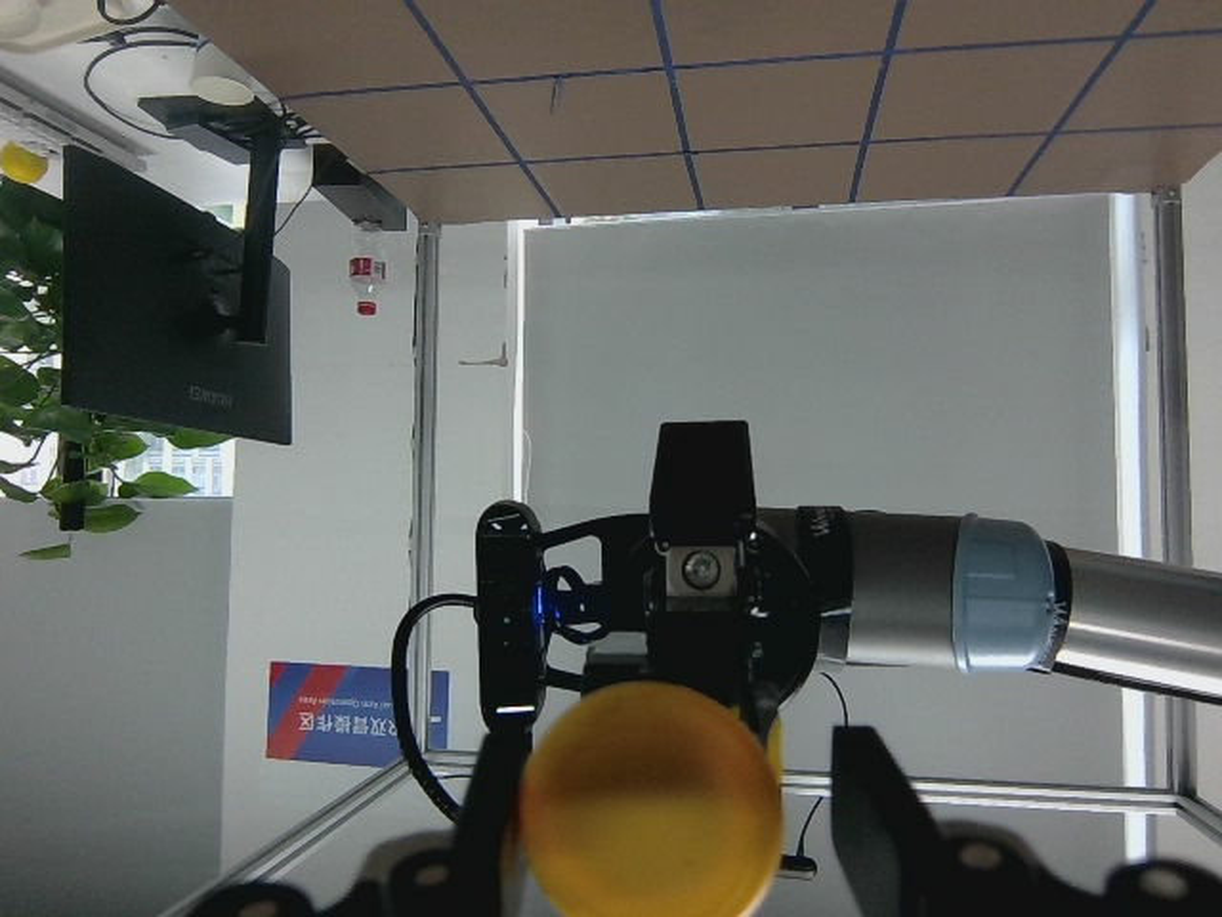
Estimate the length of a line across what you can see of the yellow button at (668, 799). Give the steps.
Real size ~ 4.0 cm
Endpoints: (520, 799), (779, 799)
Size in pixels = 779 - 520 = 259 px
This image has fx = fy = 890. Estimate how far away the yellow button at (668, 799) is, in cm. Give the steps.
Depth = focal length * real size / size in pixels = 890 * 4.0 / 259 = 13.7 cm
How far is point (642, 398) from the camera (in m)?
2.594
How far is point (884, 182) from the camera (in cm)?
132.2
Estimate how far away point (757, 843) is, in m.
0.131
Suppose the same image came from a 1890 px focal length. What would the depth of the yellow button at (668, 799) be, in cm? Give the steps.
Depth = focal length * real size / size in pixels = 1890 * 4.0 / 259 = 29.2 cm
